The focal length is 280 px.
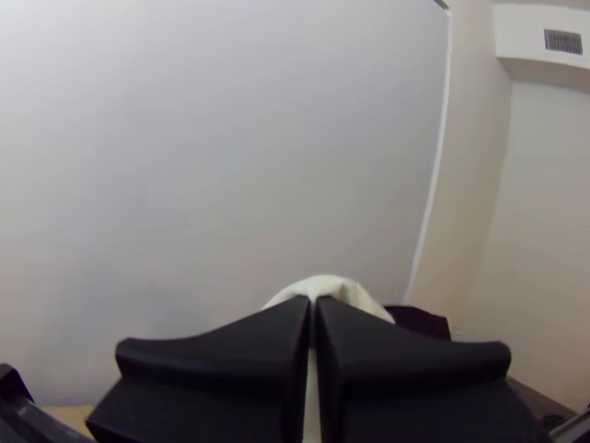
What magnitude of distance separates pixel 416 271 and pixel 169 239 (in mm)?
927

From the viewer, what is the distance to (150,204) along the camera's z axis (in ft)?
1.58

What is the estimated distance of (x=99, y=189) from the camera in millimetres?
418

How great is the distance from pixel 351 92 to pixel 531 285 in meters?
1.72

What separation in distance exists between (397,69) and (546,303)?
1.74 m

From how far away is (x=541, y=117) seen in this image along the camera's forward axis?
1151 mm

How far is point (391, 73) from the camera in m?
0.70

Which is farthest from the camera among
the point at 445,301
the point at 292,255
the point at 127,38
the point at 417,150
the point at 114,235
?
the point at 445,301

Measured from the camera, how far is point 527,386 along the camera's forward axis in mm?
1278

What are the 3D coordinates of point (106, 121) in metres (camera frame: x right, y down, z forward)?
(-0.327, -0.174, 0.388)

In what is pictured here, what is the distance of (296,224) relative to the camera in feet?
2.23

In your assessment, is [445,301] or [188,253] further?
[445,301]

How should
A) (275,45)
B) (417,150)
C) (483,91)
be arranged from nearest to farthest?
1. (275,45)
2. (417,150)
3. (483,91)

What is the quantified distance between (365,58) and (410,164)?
0.38m

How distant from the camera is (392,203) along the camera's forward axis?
0.86 m

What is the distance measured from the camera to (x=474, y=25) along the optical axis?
2.885 feet

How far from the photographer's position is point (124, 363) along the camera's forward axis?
3.9 centimetres

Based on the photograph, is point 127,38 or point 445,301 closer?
point 127,38

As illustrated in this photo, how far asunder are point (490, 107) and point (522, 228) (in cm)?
81.6

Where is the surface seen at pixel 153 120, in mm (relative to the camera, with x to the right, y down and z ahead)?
(-253, -180, 436)

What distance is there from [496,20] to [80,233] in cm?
200.0

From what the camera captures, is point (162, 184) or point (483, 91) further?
point (483, 91)

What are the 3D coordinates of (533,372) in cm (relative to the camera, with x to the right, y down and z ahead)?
(170.5, 109.1, 127.0)
